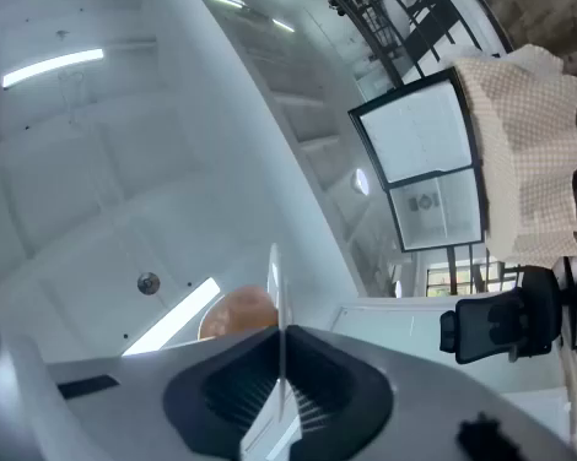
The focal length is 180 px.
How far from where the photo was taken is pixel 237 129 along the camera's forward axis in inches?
85.68

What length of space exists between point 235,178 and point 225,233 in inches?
35.61

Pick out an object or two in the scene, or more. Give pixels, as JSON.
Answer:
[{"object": "orange", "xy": [238, 310]}]

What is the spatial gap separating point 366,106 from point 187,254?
2654mm

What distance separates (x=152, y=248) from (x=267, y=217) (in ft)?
5.398

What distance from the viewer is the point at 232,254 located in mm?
2954

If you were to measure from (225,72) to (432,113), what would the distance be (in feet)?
7.757

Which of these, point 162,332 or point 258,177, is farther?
point 258,177

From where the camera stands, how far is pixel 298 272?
2.955 m

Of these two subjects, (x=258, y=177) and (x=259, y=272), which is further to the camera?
(x=259, y=272)

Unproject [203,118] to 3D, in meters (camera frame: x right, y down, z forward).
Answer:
(-1.276, -1.694, 2.392)

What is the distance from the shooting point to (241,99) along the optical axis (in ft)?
6.251

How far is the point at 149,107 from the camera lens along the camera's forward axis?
85.15 inches

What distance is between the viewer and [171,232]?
7.627 ft

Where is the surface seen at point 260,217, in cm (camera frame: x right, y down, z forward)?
(-41.9, -19.6, 278.7)

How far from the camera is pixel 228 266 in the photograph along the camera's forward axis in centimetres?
286.8

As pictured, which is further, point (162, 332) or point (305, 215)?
point (305, 215)

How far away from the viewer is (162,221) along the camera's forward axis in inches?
88.95
